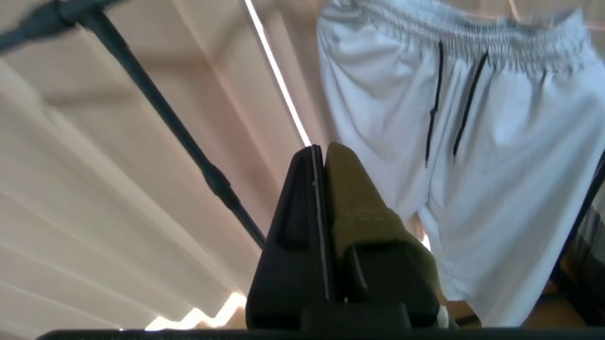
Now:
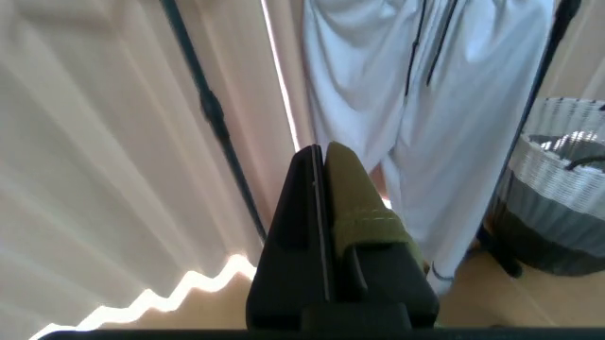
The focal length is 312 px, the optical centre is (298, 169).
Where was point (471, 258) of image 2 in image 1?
[543, 306]
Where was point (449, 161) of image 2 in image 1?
[489, 232]
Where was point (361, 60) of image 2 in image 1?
[381, 113]
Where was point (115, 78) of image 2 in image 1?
[140, 138]
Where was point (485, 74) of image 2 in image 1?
[522, 159]
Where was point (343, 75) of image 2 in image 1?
[365, 122]
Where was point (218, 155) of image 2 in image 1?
[247, 196]
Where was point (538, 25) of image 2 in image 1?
[592, 116]
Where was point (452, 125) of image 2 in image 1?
[487, 200]
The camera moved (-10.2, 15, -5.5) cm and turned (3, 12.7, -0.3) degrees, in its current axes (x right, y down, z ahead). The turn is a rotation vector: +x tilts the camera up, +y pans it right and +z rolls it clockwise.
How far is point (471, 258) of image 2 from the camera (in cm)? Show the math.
In image 1: (543, 306)
Lens distortion: small
Corrected for the turn = (543, 306) rotated by (-3, -12.7, 0.3) degrees = (450, 307)
Disparity in y = 307 - 258 = 49 px
Pixels from centre = 307 - 169 = 138 px
Depth = (focal length * move down - pixels from centre * move ahead) / disparity = (312 * 15 - 138 * (-5.5)) / 49 = (4680 - (-759)) / 49 = 5439 / 49 = 111.0 cm
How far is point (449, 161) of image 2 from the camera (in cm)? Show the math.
In image 1: (489, 232)
Lens distortion: small
Corrected for the turn = (489, 232) rotated by (-3, -12.7, 0.3) degrees = (405, 243)
Disparity in y = 243 - 161 = 82 px
Pixels from centre = 243 - 169 = 74 px
Depth = (focal length * move down - pixels from centre * move ahead) / disparity = (312 * 15 - 74 * (-5.5)) / 82 = (4680 - (-407)) / 82 = 5087 / 82 = 62.0 cm
